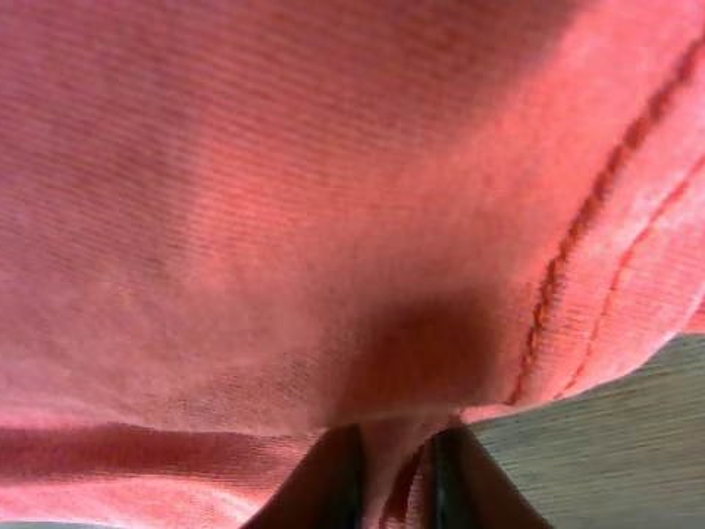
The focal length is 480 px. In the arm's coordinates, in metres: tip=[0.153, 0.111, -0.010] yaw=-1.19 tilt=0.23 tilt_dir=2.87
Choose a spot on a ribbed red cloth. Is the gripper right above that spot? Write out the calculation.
Ribbed red cloth: pixel (315, 215)
Where the gripper would land: (395, 437)
Gap right in the picture ≈ -0.012 m
Gap up in the picture ≈ 0.051 m
Picture right, in the arm's axes = (cos(yaw), sin(yaw)) = (cos(-1.19), sin(-1.19)) = (0.372, -0.928)
Picture up, in the arm's axes = (-sin(yaw), cos(yaw)) = (0.928, 0.372)
Move = gap right * picture right + gap up * picture up = -0.012 * (0.372, -0.928) + 0.051 * (0.928, 0.372) = (0.043, 0.030) m
Goal = tip + move = (0.153, 0.111) + (0.043, 0.030) = (0.196, 0.141) m
Length of the move = sqrt(0.043^2 + 0.030^2) = 0.052 m
Lined up (within 0.02 m)? 0.052 >= 0.02, so no
